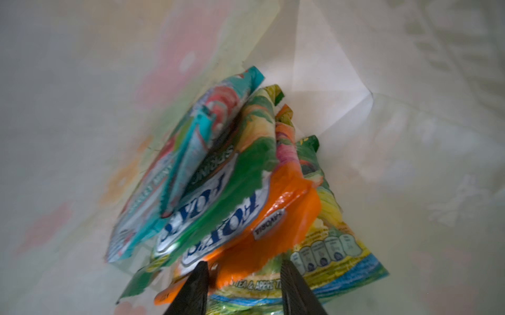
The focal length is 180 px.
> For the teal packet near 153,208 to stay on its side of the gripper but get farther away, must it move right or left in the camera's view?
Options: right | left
left
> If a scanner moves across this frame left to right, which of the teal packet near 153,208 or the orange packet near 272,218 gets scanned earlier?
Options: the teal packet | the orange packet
the teal packet
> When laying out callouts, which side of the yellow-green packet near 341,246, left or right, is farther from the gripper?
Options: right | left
right
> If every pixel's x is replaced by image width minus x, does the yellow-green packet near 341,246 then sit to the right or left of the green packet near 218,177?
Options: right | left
left
